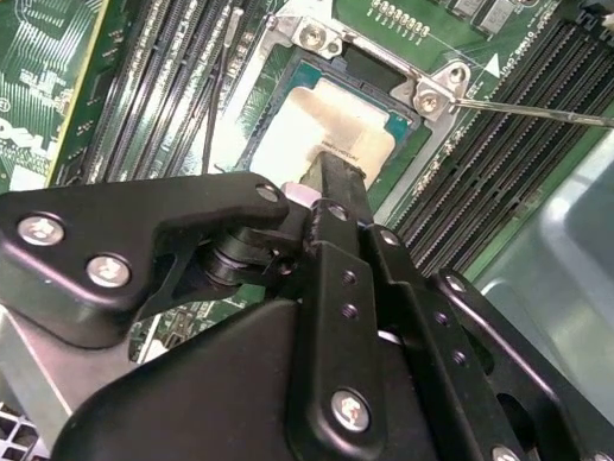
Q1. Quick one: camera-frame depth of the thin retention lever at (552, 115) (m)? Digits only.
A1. 0.122

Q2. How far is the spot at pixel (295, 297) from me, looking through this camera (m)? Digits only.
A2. 0.096

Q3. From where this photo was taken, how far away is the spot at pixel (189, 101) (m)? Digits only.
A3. 0.168

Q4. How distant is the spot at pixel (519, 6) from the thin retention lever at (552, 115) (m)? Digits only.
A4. 0.056

